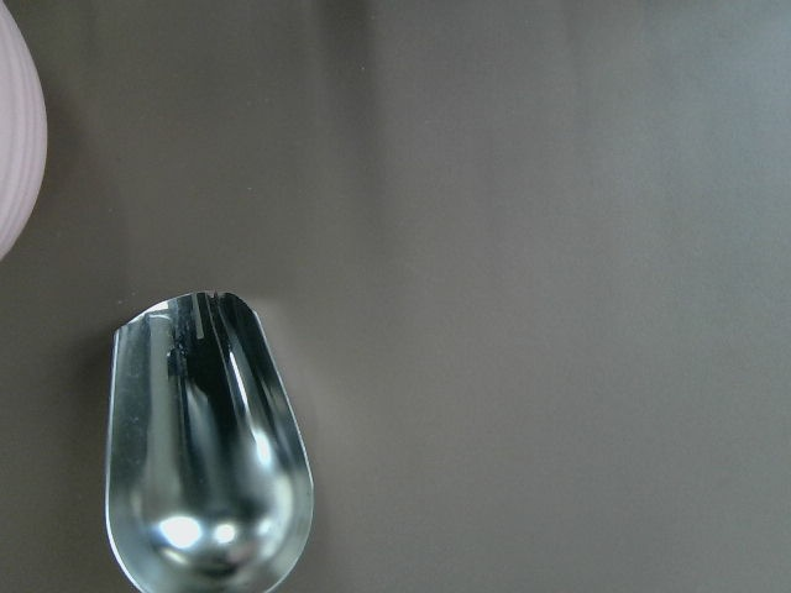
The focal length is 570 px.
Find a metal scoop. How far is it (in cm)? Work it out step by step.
Pixel: (203, 445)
Edges: (106, 442), (302, 442)
Apparent size = 302 - 106 = 196 px
True size: about 9.2 cm
Depth = focal length * true size / apparent size = 570 * 9.2 / 196 = 26.8 cm
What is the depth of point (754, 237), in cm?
30.2
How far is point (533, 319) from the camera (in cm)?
30.3
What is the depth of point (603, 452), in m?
0.310
